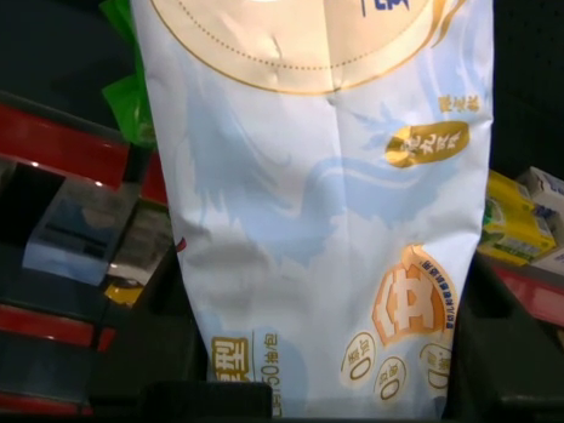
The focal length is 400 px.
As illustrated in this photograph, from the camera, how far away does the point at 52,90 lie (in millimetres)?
310

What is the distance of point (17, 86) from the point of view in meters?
0.300

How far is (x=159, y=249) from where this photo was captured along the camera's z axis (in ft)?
2.237

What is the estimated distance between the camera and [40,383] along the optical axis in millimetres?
867

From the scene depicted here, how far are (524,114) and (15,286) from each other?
0.816m

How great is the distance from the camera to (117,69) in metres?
0.349

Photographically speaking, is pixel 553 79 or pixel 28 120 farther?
pixel 553 79

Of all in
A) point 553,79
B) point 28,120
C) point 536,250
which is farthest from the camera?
point 553,79

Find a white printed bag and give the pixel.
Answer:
(318,211)

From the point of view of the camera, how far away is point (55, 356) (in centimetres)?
89.3

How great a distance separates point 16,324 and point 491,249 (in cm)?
64.6

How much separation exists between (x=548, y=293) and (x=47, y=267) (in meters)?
0.681

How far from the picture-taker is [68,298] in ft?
2.026

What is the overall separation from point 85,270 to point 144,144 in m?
0.417

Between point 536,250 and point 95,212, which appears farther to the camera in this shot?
point 95,212

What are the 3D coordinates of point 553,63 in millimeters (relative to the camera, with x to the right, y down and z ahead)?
(373, -204, 551)

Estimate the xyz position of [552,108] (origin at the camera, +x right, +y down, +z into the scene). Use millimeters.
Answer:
(407, -156, 605)

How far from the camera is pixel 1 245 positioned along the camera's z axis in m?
0.613
